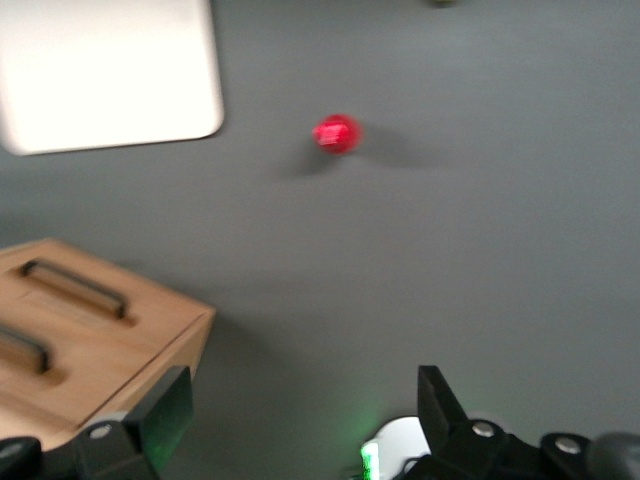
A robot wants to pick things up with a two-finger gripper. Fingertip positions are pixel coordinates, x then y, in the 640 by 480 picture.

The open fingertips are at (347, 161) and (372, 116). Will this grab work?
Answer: No

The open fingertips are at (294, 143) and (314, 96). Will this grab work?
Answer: No

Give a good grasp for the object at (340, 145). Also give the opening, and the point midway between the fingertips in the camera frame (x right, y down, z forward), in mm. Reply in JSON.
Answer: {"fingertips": [[326, 158], [347, 111]], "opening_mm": 62, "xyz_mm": [15, -130, 474]}

